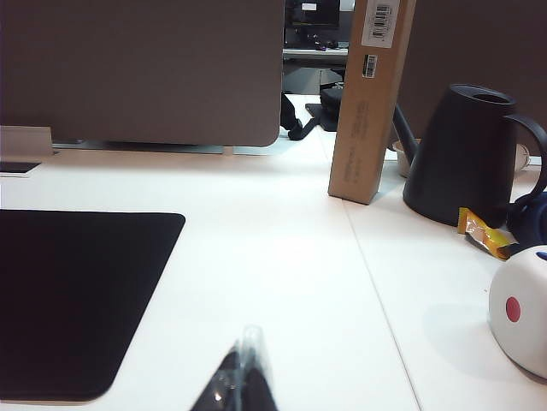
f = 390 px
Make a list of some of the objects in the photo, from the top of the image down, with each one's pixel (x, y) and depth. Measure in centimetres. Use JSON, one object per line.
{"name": "brown cardboard box", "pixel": [381, 29], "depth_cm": 49.0}
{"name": "black computer monitor", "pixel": [189, 72], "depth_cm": 69.8}
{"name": "black kettle", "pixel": [464, 157], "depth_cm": 51.0}
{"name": "dark blue mug", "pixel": [527, 223], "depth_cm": 47.2}
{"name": "yellow snack wrapper", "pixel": [491, 240], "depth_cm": 48.5}
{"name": "black mouse pad", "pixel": [76, 288], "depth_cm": 37.5}
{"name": "white dice", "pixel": [518, 291], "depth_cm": 30.9}

